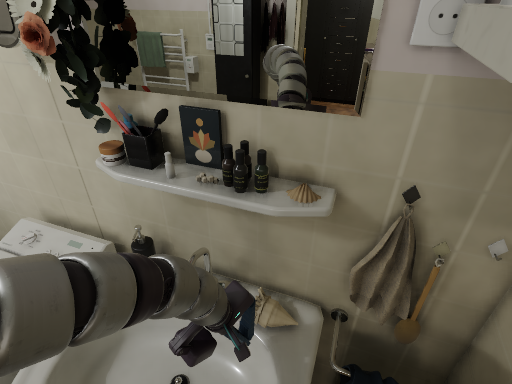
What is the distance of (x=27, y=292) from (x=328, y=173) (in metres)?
0.55

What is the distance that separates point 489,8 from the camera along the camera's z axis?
318 millimetres

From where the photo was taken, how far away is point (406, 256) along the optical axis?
0.66 m

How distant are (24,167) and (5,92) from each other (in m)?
0.28

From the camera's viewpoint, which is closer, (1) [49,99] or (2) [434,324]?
(2) [434,324]

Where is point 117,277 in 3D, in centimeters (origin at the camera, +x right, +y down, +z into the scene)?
(-14.7, 9.1, 31.9)

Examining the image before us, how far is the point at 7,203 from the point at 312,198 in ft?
4.21

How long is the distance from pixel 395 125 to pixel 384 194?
151 mm

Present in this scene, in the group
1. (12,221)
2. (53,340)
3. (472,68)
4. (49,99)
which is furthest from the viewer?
(12,221)

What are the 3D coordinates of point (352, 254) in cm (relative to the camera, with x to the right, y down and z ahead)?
(24.0, 15.5, 74.8)

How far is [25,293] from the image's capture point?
9.64 inches

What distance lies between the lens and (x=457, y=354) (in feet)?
2.61

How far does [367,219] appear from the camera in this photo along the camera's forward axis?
0.68m

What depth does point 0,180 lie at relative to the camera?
115.5 centimetres

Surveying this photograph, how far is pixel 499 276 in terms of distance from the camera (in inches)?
25.24

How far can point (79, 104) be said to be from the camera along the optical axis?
0.72 meters

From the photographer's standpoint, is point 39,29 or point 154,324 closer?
point 39,29

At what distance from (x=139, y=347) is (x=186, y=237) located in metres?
0.35

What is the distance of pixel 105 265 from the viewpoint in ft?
1.04

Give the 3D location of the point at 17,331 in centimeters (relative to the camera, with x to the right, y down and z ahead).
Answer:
(-18.6, 10.9, 23.4)

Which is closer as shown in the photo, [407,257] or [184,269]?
[184,269]

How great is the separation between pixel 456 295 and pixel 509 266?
5.18 inches

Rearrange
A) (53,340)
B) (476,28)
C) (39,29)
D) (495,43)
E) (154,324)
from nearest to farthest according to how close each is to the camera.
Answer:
(53,340)
(495,43)
(476,28)
(39,29)
(154,324)
